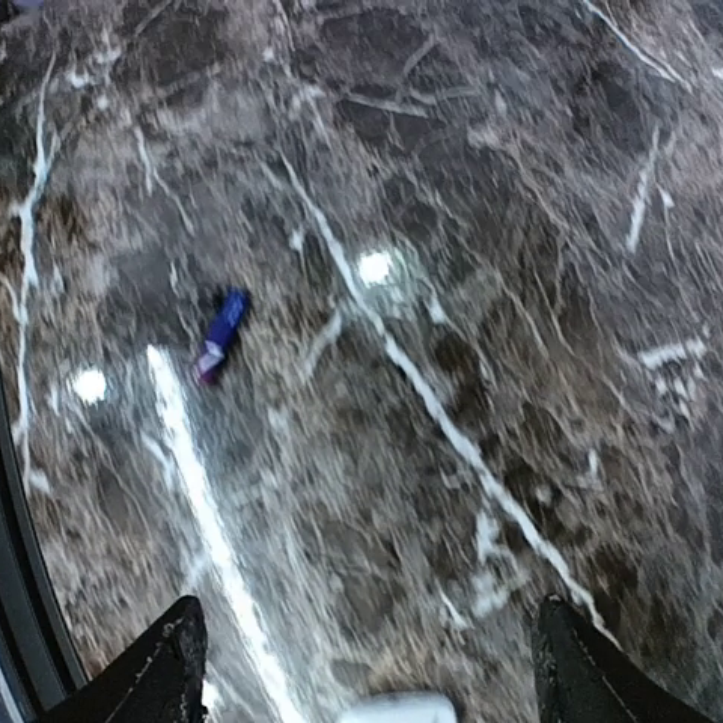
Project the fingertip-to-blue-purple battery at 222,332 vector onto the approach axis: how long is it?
139 mm
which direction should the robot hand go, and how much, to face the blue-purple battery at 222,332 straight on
Left by 64 mm and up by 6 mm
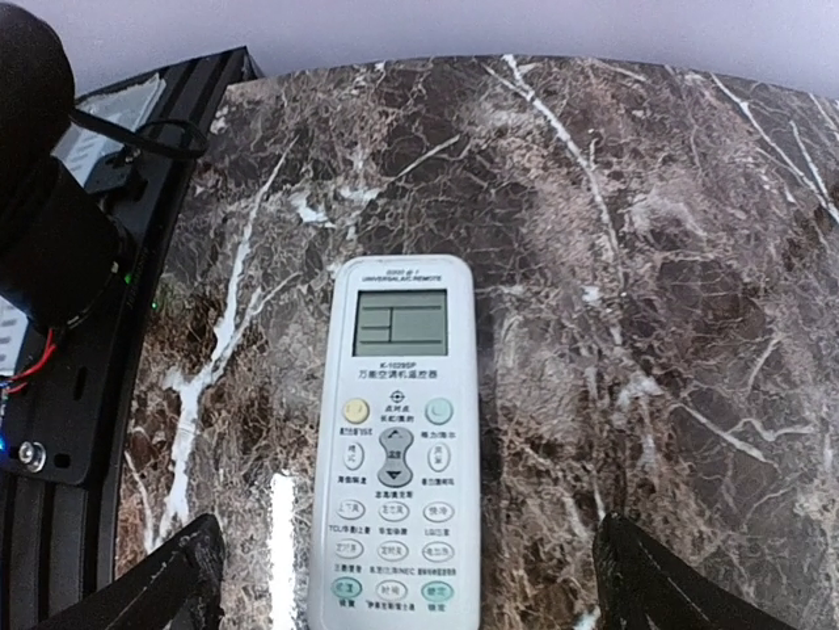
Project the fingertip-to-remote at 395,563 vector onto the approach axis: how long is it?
10 mm
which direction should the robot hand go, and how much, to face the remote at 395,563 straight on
Left by 4 mm and down by 23 mm
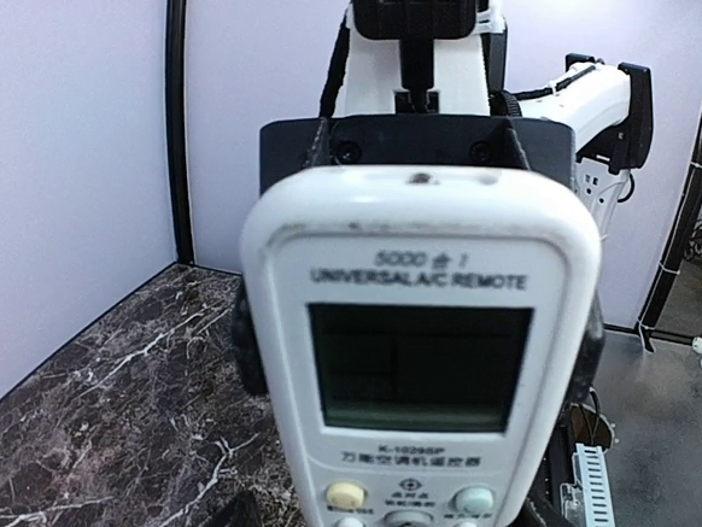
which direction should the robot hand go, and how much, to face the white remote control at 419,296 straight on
Right by 3 mm and up by 66 mm
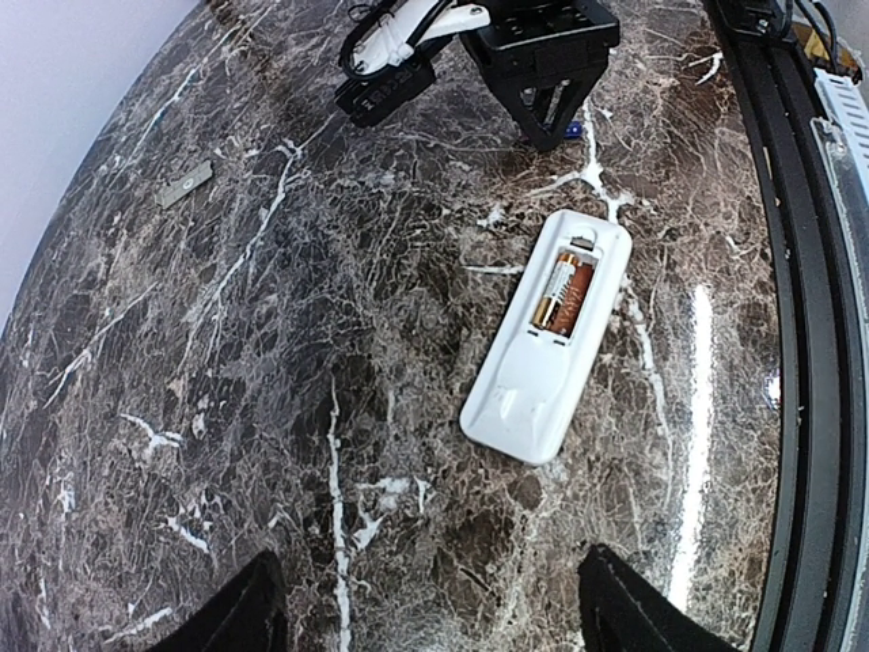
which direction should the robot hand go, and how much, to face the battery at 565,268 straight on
Right by 68 mm and up by 23 mm
